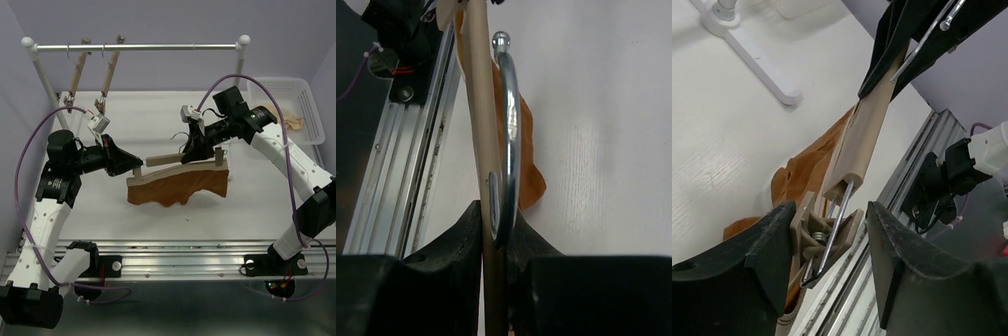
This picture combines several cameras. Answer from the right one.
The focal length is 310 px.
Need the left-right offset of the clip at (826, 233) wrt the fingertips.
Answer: 0.2 centimeters to the left
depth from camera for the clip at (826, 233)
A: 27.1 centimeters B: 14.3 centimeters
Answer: B: 14.3 centimeters
